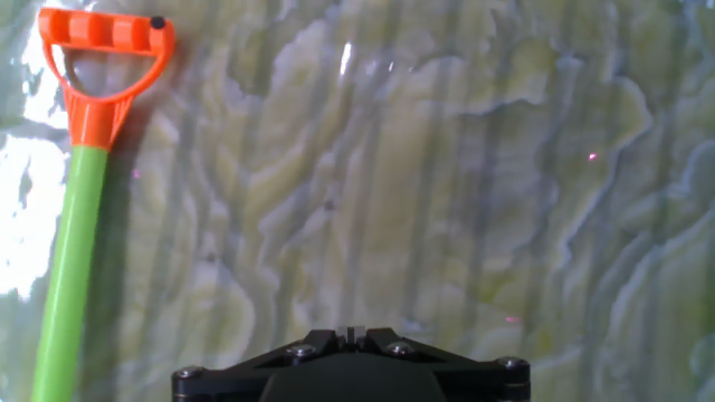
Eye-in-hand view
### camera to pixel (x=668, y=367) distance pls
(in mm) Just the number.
330

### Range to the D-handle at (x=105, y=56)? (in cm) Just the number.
33.3

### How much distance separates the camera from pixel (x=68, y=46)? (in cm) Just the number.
31.5

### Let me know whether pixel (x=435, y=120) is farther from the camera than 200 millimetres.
yes

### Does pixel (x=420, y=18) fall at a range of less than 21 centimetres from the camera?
no

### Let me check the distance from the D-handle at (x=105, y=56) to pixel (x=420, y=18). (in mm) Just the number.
211

